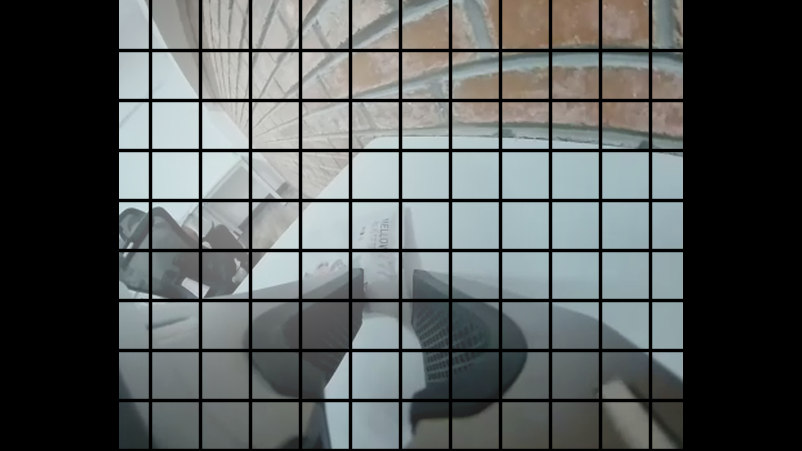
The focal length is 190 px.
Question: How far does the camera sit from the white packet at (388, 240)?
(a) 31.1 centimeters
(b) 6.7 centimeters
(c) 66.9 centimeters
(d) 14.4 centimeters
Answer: d

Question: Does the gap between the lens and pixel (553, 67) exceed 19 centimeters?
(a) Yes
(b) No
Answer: b

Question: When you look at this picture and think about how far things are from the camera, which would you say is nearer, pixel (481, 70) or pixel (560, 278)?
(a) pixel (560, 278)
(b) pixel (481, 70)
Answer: a

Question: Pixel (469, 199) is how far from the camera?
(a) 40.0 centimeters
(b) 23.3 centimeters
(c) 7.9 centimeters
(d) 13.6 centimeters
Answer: d

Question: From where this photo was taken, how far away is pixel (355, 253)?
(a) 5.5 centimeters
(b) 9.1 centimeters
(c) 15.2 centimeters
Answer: c

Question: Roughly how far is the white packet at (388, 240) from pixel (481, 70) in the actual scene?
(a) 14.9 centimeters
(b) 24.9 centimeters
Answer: a

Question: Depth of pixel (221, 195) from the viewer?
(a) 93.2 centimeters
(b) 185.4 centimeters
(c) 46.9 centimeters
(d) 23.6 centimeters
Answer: b

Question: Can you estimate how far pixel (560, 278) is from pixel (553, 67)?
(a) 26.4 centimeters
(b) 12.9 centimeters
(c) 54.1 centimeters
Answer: b

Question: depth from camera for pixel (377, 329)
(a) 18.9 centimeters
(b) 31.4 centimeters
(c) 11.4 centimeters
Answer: c

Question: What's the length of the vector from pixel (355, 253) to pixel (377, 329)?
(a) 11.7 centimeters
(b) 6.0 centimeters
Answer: b

